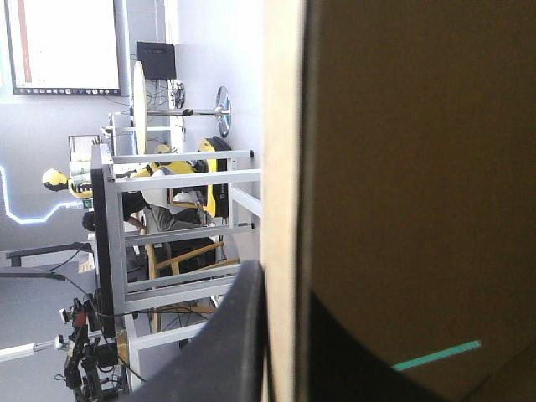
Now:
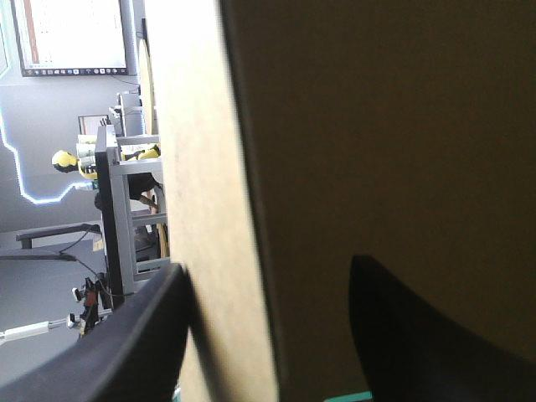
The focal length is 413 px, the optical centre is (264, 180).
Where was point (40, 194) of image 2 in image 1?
[26, 214]
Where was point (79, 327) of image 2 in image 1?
[68, 349]
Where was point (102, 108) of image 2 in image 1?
[93, 128]
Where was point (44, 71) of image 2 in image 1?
[36, 90]
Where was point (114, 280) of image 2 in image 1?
[105, 301]
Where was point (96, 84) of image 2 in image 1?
[88, 104]
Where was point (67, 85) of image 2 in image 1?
[59, 104]
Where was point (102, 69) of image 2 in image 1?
[94, 90]
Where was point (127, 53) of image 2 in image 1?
[120, 74]
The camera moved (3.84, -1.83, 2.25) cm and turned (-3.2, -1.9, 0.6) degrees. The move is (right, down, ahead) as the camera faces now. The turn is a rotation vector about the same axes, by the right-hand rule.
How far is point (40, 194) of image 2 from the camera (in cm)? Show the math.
Match in image 1: (26, 214)
Lens distortion: small
With the camera's turn undone = (26, 214) rotated by (3.2, 1.9, -0.6) degrees = (45, 193)
Disparity in x = 45 - 40 = 5 px, too small to triangulate
Depth ≈ 418.6 cm
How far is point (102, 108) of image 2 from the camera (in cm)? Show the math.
Match in image 1: (93, 128)
Lens distortion: small
With the camera's turn undone = (93, 128) rotated by (3.2, 1.9, -0.6) degrees = (107, 107)
Disparity in x = 107 - 102 = 5 px, too small to triangulate
Depth ≈ 406.7 cm
